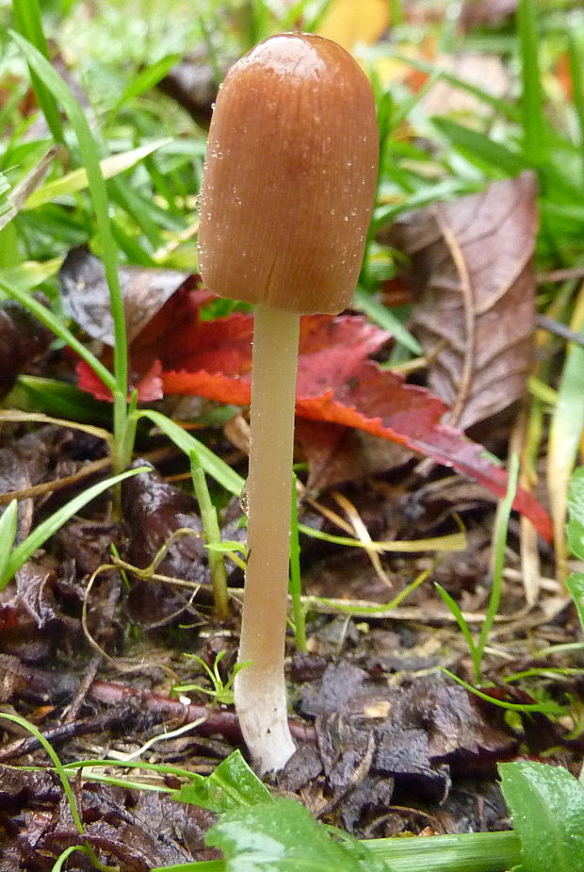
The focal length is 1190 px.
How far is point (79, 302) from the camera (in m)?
0.171
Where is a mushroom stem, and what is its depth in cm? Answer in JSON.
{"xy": [268, 537], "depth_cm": 13.9}
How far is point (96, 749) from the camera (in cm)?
14.0
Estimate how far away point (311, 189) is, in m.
0.122
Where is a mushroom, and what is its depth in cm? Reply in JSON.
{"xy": [283, 271], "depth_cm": 12.5}
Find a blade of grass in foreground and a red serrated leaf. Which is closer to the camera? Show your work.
Blade of grass in foreground: at (101, 227), depth ≈ 15.5 cm
Red serrated leaf: at (317, 383), depth ≈ 17.9 cm
Compare the depths: 15.5 < 17.9
Closer: blade of grass in foreground
